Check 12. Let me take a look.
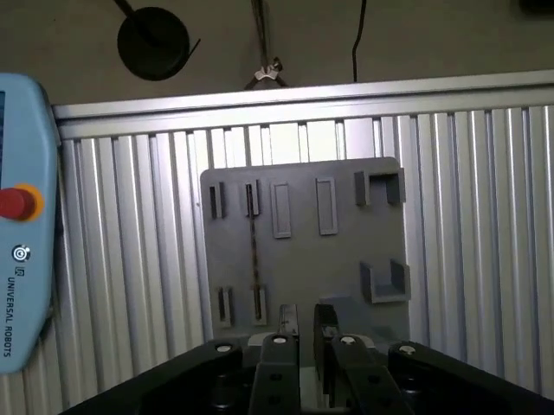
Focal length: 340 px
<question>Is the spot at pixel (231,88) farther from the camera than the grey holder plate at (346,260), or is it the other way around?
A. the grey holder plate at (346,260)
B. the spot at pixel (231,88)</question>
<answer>B</answer>
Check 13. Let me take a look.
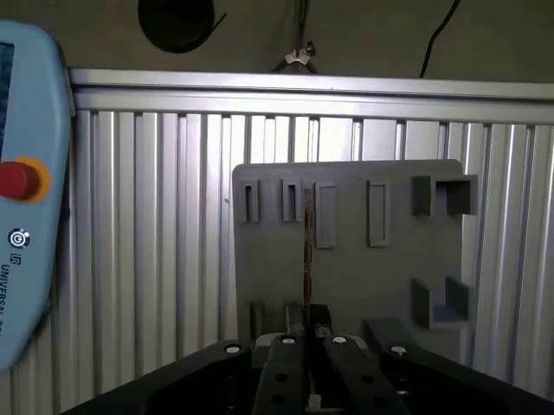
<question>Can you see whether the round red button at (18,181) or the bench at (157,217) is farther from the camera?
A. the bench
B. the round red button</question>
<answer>A</answer>
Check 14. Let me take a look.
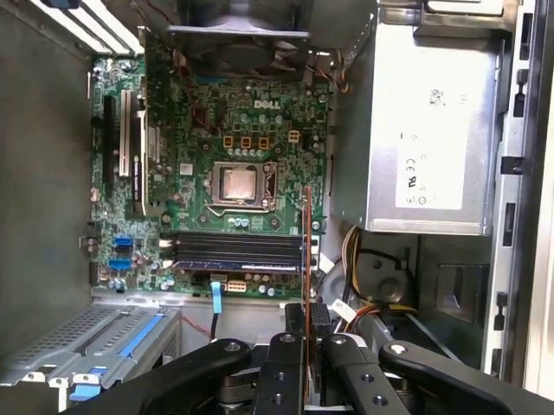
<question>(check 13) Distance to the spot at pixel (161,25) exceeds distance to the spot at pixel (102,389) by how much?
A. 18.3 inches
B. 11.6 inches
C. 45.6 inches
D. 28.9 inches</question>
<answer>D</answer>
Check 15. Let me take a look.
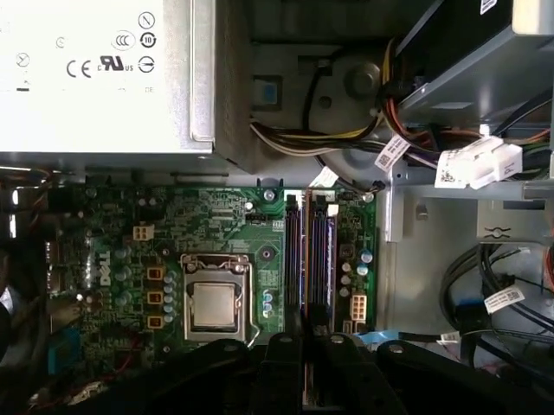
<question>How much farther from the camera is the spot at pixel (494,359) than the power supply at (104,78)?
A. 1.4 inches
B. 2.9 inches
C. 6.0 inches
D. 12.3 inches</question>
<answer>C</answer>
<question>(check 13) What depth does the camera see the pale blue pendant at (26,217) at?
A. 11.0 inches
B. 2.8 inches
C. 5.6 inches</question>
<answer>A</answer>
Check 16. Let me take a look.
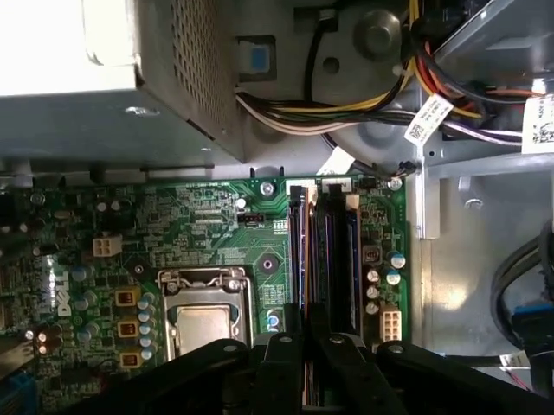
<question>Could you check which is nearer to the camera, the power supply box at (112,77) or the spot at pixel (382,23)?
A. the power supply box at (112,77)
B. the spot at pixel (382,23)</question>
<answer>A</answer>
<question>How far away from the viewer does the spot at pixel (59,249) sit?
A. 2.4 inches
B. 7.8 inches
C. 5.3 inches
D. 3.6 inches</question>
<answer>B</answer>
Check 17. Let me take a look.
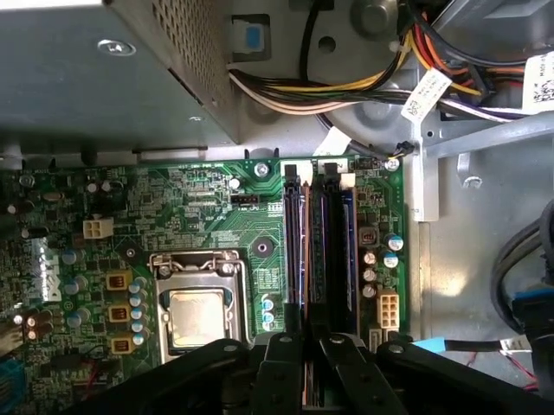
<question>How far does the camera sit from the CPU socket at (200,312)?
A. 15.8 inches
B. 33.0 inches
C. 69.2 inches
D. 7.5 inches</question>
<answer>D</answer>
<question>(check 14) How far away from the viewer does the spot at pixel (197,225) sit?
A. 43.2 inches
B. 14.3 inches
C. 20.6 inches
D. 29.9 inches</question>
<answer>B</answer>
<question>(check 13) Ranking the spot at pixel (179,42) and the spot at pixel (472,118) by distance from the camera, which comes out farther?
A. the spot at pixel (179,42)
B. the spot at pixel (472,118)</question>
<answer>A</answer>
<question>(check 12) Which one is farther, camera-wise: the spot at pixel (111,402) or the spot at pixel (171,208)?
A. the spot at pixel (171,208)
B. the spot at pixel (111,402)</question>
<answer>A</answer>
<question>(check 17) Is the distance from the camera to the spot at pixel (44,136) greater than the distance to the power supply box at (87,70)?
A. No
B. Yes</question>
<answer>B</answer>
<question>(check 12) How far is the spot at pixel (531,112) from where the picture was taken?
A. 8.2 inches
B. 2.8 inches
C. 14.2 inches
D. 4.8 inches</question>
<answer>C</answer>
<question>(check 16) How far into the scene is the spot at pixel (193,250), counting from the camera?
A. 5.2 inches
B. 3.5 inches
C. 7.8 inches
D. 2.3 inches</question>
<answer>C</answer>
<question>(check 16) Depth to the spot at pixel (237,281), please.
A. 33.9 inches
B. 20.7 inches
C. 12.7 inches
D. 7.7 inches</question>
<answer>D</answer>
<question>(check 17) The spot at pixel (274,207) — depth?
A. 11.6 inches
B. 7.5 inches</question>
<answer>B</answer>
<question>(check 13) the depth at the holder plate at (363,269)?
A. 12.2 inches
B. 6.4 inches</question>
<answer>A</answer>
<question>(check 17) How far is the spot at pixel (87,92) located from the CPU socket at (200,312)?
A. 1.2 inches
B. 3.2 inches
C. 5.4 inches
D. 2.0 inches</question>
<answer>C</answer>
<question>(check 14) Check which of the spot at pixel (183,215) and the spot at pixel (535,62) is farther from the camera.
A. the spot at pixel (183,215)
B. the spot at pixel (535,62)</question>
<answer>A</answer>
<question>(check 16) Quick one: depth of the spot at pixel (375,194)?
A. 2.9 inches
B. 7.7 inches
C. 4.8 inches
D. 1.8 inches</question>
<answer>B</answer>
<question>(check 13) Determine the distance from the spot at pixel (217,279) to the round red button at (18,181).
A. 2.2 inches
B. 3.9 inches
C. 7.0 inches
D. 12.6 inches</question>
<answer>C</answer>
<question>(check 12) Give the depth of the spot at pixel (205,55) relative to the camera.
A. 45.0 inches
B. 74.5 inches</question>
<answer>A</answer>
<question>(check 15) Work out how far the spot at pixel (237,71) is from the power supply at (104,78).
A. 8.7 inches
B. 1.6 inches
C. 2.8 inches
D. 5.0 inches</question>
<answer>C</answer>
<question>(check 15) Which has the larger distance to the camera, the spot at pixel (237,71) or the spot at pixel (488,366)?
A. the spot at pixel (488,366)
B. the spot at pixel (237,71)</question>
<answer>A</answer>
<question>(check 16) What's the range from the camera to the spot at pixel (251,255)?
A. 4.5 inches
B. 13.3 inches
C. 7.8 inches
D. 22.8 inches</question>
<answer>C</answer>
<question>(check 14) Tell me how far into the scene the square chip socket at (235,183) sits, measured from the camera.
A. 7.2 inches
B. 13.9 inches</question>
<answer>B</answer>
